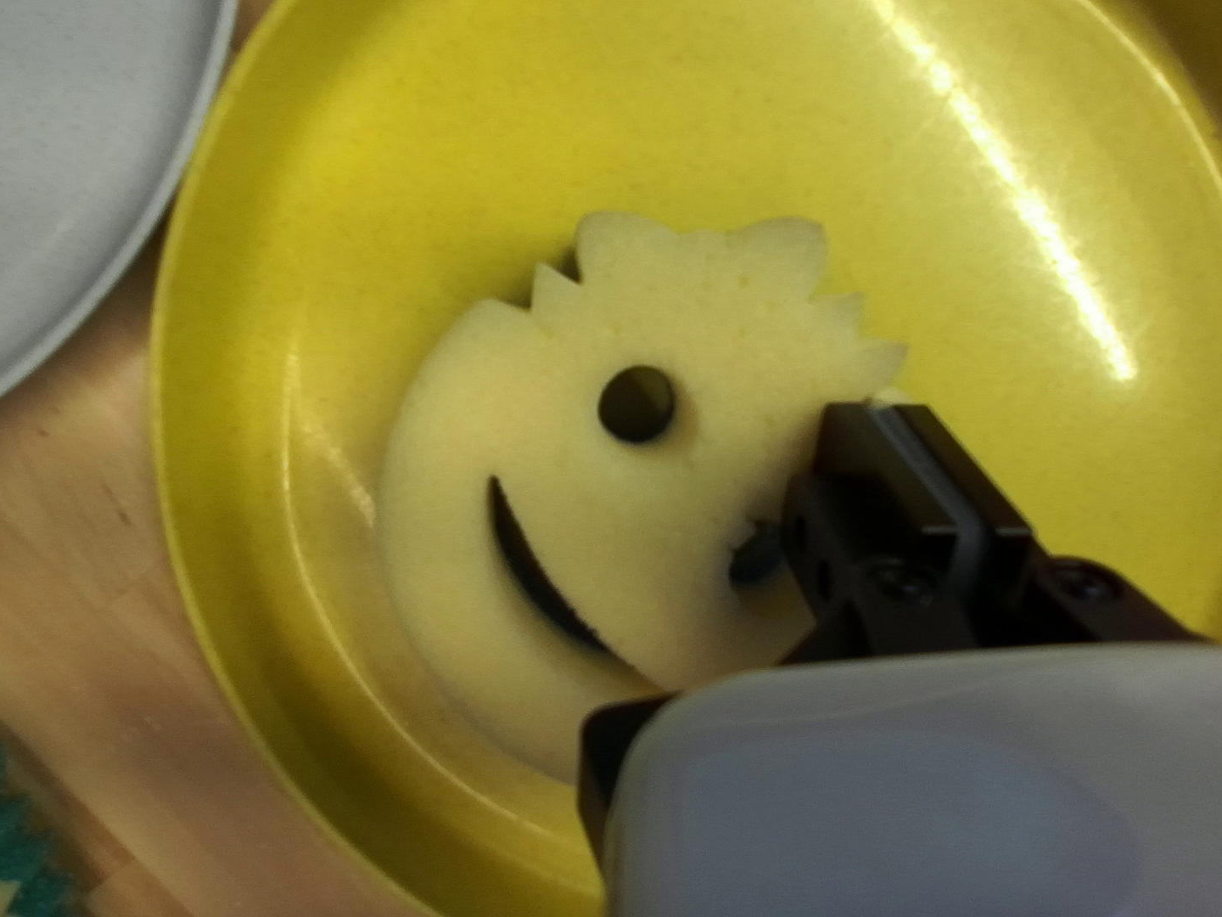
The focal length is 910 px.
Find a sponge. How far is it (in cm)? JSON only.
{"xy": [658, 526], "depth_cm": 15.8}
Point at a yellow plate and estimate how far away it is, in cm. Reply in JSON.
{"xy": [293, 204], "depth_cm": 18.4}
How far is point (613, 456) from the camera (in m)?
0.158
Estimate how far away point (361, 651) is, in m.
0.202
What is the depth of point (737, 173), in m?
0.186
